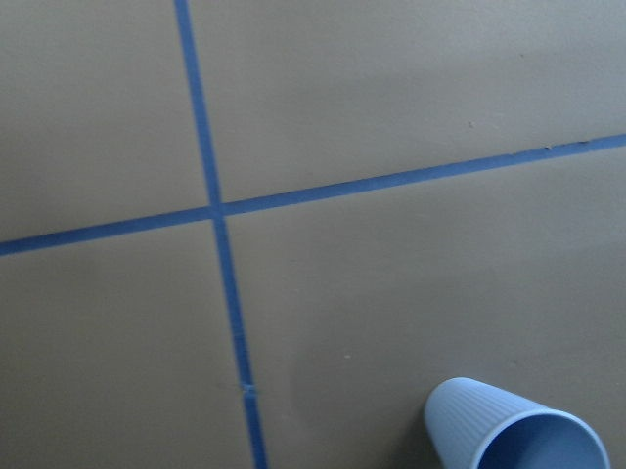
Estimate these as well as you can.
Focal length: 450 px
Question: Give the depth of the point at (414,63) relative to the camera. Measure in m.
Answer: Roughly 0.354 m

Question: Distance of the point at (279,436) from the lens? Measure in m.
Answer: Roughly 0.337 m

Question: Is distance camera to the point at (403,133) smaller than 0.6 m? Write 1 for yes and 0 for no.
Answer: 1

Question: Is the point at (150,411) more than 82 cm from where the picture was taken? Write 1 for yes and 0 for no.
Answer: 0

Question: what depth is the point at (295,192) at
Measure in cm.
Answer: Roughly 34.2 cm

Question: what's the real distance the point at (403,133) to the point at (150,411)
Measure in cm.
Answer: Roughly 28.0 cm

